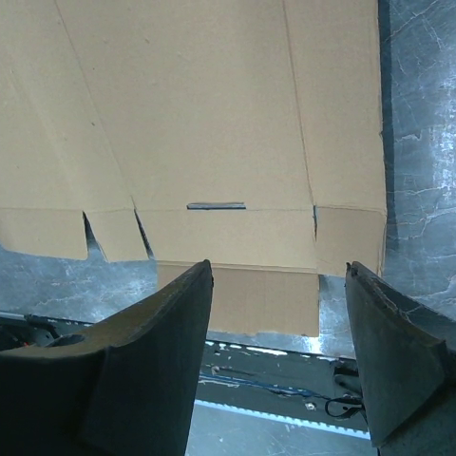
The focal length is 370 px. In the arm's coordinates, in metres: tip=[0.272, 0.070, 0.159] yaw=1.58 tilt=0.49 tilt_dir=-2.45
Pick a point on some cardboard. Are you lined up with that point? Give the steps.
Cardboard: at (161, 109)
Spot straight below the gripper: (343, 156)
Offset right in the image: about -0.151 m
Offset up in the image: about 0.025 m
Image right, in the arm's axes = (cos(yaw), sin(yaw)) = (cos(1.58), sin(1.58)) = (-0.009, 1.000)
Image up, in the arm's axes = (-sin(yaw), cos(yaw)) = (-1.000, -0.009)
Move = offset right * image right + offset up * image up = -0.151 * (-0.009, 1.000) + 0.025 * (-1.000, -0.009) = (-0.024, -0.151) m
Target = tip + move = (0.272, 0.070) + (-0.024, -0.151) = (0.248, -0.081) m
Distance to move = sqrt((-0.024)^2 + (-0.151)^2) = 0.153 m
Lined up (within 0.02 m)? 0.153 >= 0.02, so no
